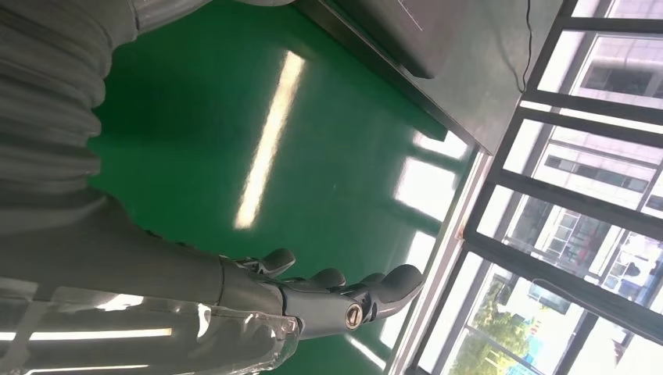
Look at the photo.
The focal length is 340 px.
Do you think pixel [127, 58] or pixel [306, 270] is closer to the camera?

pixel [127, 58]

